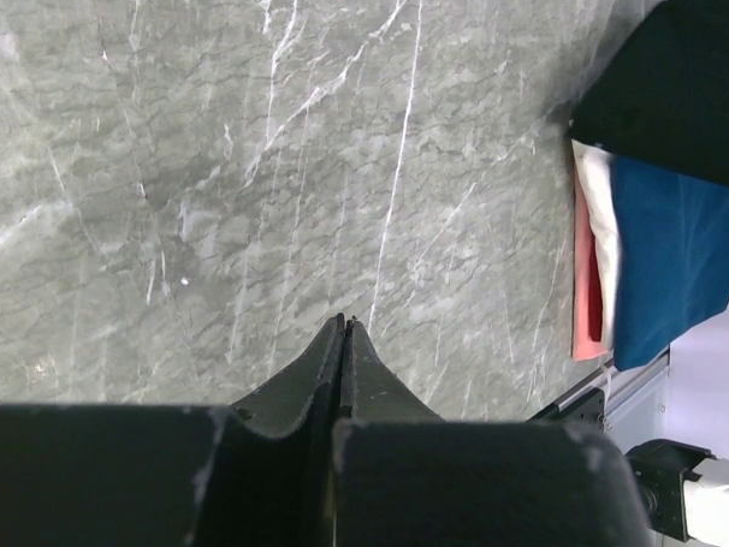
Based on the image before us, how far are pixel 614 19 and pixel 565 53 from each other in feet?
0.30

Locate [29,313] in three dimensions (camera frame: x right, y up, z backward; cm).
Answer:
(-16.6, -2.0, -23.1)

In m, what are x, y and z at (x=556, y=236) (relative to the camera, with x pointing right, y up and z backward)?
(0.195, 0.038, -0.478)

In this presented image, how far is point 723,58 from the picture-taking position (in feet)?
1.23

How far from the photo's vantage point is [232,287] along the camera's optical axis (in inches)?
11.42

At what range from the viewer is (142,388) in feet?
0.88

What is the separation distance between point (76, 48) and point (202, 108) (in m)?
0.06

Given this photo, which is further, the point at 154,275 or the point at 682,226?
the point at 682,226

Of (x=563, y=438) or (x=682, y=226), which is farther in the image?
(x=682, y=226)

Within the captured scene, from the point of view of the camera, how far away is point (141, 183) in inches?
9.87

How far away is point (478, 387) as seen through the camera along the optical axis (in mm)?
445

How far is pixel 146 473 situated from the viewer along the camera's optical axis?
0.103 feet

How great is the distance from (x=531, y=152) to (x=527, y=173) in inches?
0.79

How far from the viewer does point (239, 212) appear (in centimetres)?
28.5

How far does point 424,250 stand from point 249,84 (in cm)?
17.9

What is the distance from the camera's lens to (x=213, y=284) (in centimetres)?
28.3

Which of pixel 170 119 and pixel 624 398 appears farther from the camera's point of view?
pixel 624 398

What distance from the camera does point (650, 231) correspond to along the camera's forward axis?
0.42 m

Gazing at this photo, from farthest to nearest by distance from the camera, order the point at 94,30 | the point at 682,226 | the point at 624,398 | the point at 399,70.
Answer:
1. the point at 624,398
2. the point at 682,226
3. the point at 399,70
4. the point at 94,30

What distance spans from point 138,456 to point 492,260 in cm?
41.6

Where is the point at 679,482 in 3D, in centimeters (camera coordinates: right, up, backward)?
(27.2, -18.1, -40.3)

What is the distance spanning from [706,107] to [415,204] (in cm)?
24.8

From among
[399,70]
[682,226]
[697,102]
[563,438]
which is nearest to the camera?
[563,438]
